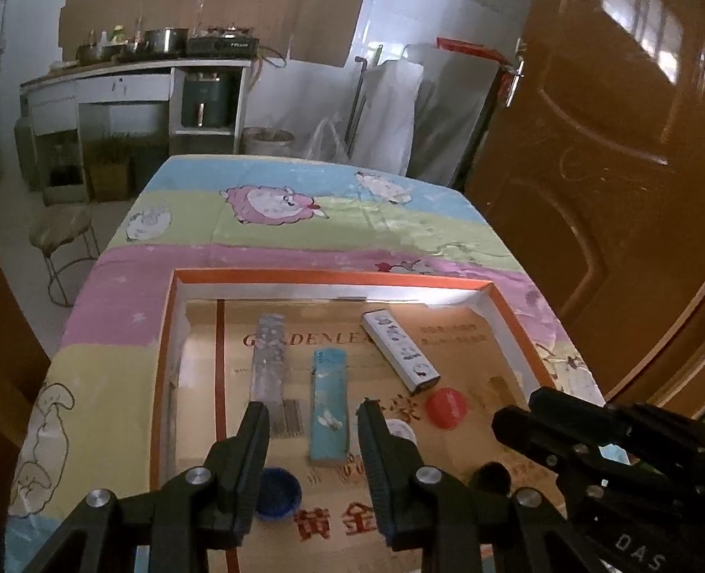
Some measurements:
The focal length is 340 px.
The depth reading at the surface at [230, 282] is 25 cm.
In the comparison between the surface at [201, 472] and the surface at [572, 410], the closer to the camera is the surface at [201, 472].
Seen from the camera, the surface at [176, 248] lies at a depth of 30 cm.
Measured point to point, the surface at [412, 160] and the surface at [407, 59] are 78 cm apart.
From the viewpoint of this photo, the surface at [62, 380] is 16 cm away.
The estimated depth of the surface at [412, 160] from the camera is 161 cm.
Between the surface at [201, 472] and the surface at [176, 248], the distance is 28 cm.
